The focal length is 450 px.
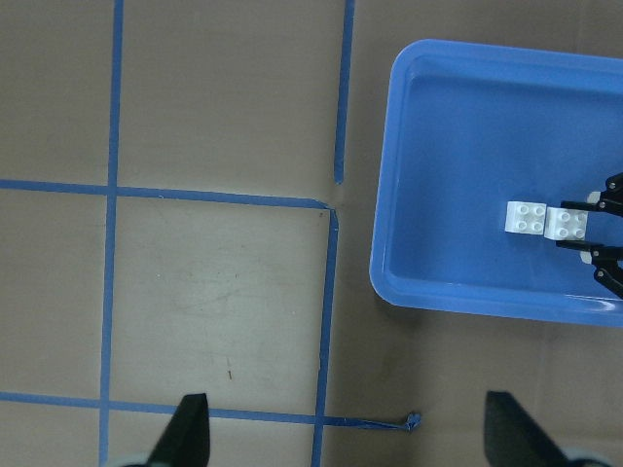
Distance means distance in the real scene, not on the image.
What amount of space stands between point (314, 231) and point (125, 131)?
0.748ft

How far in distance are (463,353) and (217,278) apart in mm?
281

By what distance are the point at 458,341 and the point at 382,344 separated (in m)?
0.083

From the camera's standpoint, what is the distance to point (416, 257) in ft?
1.588

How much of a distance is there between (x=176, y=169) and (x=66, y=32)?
0.183 m

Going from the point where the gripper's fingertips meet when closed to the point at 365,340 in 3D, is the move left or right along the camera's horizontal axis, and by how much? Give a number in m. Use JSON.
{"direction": "right", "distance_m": 0.043}

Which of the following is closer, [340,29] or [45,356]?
[340,29]

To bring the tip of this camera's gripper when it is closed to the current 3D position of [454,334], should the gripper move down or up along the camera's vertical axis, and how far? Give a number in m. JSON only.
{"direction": "down", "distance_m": 0.052}

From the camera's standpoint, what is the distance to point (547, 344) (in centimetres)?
49.0

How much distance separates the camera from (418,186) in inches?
18.81

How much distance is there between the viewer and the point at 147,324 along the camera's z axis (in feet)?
1.626

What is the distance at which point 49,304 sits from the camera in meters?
0.495

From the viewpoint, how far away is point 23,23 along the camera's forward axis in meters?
0.471

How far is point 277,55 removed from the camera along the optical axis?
1.542ft

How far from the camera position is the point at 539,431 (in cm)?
11.9

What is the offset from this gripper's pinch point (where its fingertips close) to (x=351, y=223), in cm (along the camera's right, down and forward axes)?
(2.7, -6.9, 32.3)

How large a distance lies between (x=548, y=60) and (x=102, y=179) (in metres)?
0.470

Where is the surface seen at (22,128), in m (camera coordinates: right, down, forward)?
(-0.313, -0.111, 0.480)

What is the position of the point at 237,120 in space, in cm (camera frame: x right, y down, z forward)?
(-8.3, -11.9, 47.6)

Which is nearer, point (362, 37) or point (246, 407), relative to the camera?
point (362, 37)

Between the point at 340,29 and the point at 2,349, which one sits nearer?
the point at 340,29

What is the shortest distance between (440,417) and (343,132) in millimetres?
331

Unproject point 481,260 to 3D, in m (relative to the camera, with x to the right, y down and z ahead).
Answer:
(0.178, 0.029, 0.483)

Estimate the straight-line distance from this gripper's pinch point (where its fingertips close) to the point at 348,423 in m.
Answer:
0.375

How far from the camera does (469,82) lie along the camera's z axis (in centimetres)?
46.8
